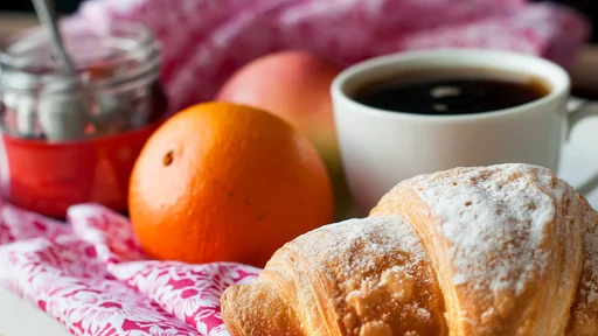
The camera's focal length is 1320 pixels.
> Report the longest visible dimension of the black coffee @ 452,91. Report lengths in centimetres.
~7.6 centimetres
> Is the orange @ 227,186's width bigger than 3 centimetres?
Yes
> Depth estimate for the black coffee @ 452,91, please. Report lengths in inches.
~20.2 inches
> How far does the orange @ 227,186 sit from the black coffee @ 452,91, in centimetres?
~10.2 centimetres
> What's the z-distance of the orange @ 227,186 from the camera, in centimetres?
~47.2 centimetres
